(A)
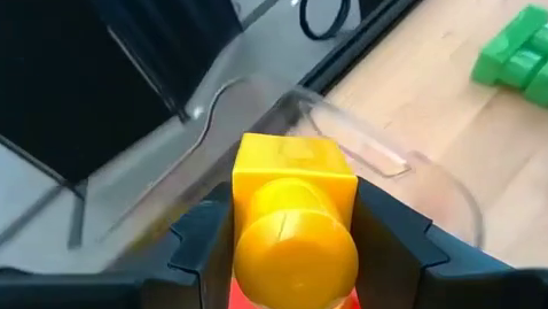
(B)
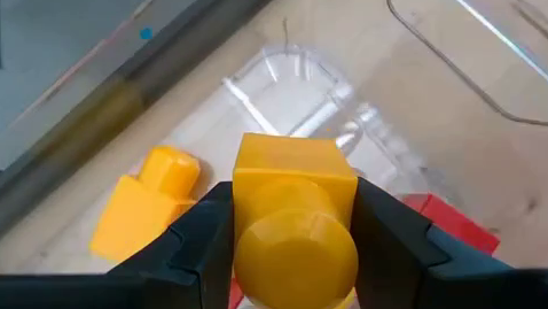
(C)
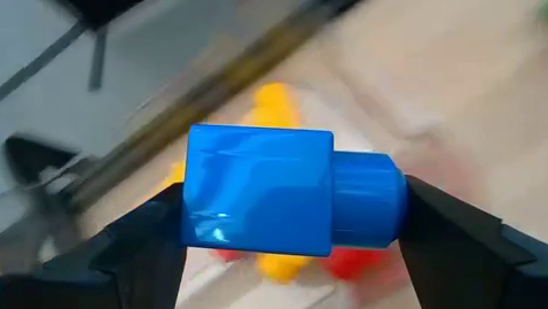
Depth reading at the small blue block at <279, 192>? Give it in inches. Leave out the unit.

3.7

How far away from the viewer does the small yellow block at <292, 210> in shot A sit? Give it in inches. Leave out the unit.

3.1

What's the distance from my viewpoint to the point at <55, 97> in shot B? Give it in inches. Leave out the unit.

7.6

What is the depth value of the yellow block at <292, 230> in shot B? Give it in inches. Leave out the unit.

3.0

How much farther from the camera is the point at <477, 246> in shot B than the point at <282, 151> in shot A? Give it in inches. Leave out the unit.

1.9

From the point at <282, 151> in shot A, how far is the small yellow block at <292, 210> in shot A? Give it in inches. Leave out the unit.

1.2

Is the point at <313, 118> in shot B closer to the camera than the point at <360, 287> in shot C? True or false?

True

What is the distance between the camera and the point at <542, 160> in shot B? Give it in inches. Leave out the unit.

7.5

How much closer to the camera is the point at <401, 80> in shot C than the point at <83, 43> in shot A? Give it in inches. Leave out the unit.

33.3

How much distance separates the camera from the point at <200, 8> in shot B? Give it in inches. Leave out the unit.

7.5

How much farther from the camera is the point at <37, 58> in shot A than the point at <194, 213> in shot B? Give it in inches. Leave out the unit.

39.3

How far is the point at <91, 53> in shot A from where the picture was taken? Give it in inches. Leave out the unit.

45.8

